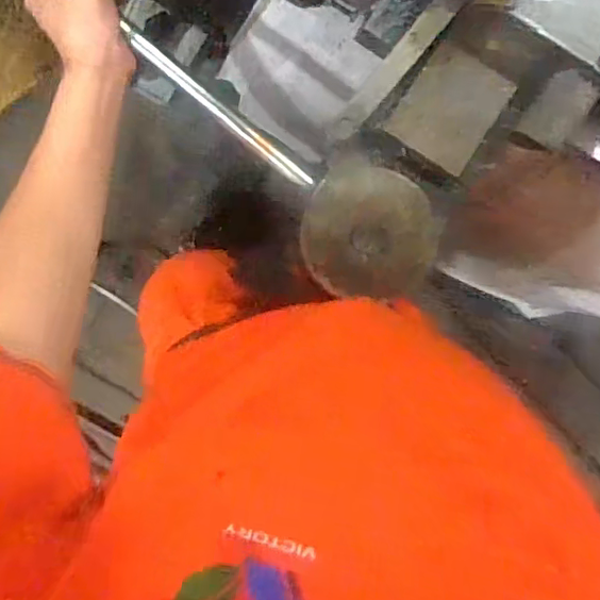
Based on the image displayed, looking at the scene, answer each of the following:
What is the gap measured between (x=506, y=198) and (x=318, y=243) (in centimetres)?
26.0

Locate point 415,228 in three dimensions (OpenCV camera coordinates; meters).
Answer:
(0.085, -0.058, 0.464)

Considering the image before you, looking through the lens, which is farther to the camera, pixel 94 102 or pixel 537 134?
pixel 537 134

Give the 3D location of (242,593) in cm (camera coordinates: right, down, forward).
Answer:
(-1.9, 9.0, 22.0)

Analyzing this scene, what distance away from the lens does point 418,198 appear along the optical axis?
458 millimetres

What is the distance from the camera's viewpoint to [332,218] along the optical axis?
1.509ft

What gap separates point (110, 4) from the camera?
0.41 metres

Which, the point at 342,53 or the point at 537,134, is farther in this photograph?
the point at 342,53

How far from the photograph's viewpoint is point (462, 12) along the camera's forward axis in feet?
1.36

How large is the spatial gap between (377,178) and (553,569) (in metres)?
0.27

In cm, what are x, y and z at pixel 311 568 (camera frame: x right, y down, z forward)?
(0.3, 8.7, 23.2)

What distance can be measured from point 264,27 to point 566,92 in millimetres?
274

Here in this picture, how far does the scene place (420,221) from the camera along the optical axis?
1.524 feet

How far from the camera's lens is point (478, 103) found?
1.477 feet

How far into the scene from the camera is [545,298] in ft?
2.81

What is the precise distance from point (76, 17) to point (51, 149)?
0.09 meters

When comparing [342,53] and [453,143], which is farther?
[342,53]

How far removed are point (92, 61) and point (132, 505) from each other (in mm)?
302

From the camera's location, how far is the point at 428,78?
17.27 inches

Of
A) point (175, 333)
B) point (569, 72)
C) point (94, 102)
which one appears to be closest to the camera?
point (94, 102)

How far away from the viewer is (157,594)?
0.701ft

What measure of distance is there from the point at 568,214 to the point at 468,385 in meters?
0.29

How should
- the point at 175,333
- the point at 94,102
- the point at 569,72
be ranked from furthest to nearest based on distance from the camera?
the point at 175,333
the point at 569,72
the point at 94,102
